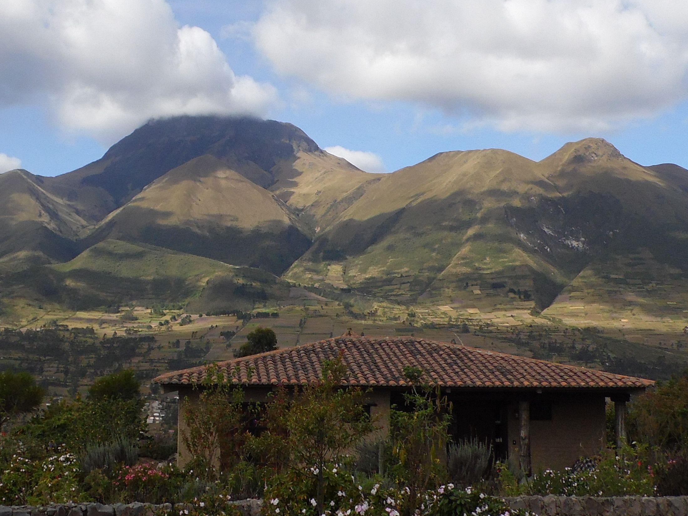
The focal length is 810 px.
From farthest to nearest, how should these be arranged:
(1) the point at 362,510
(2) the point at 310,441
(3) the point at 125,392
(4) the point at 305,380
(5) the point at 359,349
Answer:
(3) the point at 125,392 → (5) the point at 359,349 → (4) the point at 305,380 → (2) the point at 310,441 → (1) the point at 362,510

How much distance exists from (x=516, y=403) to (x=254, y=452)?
1107cm

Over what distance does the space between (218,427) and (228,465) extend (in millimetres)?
933

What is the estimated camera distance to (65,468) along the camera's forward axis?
13.1 meters

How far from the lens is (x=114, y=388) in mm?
32070

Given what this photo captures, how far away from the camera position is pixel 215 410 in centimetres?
1496

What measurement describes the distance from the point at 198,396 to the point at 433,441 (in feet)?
27.4

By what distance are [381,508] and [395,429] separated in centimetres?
945

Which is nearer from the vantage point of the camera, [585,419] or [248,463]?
[248,463]

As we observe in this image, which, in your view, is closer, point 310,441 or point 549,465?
point 310,441

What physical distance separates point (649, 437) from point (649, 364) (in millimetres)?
49661

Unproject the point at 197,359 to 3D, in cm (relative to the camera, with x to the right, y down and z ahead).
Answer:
(-1319, 906, 7190)

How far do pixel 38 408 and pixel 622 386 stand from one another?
2127cm

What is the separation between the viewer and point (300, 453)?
1239cm

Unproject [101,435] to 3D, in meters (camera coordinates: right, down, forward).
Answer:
(-5.79, 4.22, 19.10)

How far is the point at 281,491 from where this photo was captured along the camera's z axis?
24.3ft

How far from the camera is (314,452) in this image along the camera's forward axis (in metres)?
13.0

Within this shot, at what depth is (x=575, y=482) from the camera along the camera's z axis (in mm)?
15441

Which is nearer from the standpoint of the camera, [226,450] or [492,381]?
[226,450]

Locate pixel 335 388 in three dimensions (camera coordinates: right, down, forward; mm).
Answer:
(-226, 2598, 16380)

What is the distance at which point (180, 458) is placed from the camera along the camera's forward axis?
21738 mm

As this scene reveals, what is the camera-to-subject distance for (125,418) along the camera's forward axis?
23.9 m

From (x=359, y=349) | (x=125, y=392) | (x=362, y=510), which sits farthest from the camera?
(x=125, y=392)
